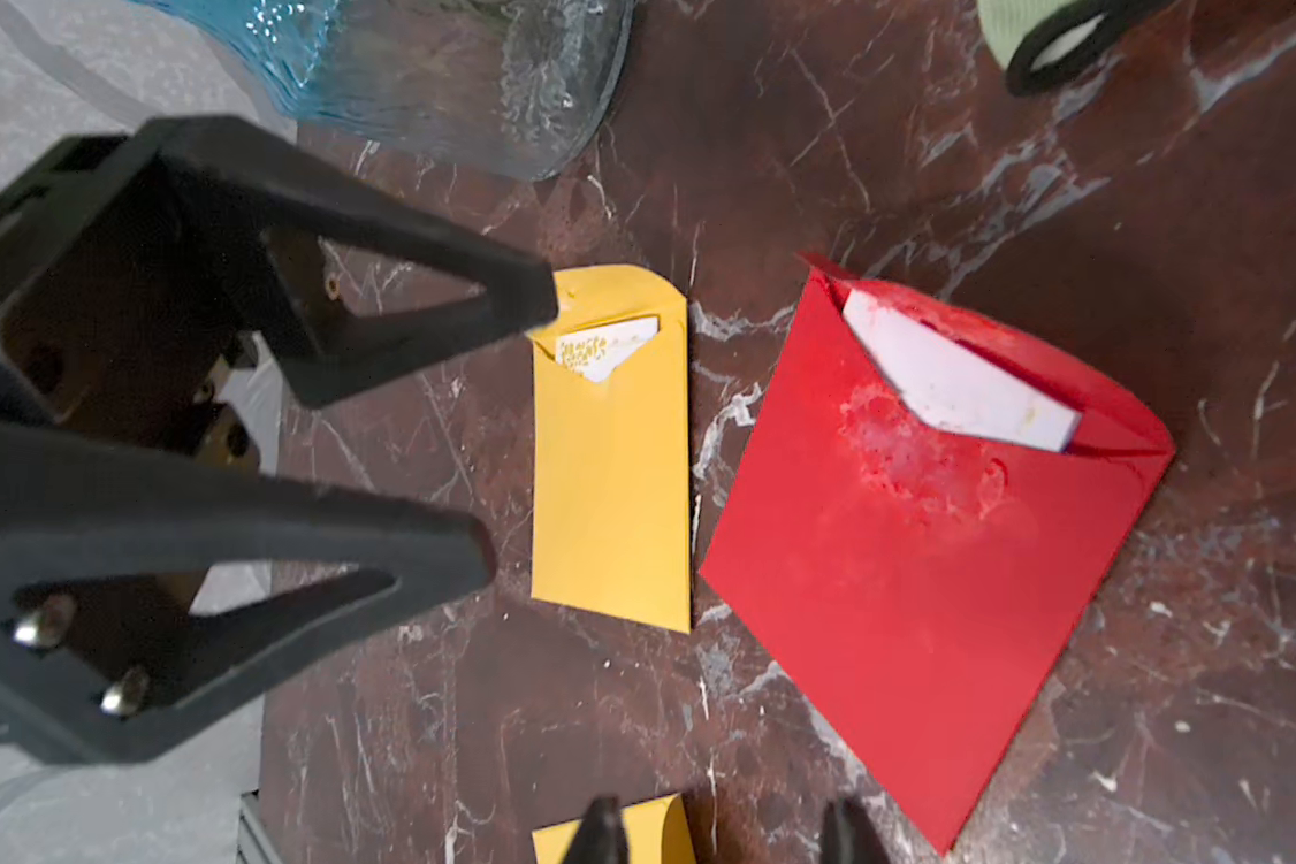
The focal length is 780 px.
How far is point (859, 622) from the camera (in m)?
0.218
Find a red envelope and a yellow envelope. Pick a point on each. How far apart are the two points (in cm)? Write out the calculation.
Red envelope: at (909, 557), depth ≈ 20.7 cm
Yellow envelope: at (610, 528), depth ≈ 30.9 cm
Gap in the image plane ≈ 9.4 cm
Depth gap = 30.9 − 20.7 = 10.2 cm
Distance = √(gap in the image plane² + depth gap²) = √(9.4² + 10.2²) = 13.9 cm
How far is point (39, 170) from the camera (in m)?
0.159
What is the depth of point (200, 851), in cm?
70.0
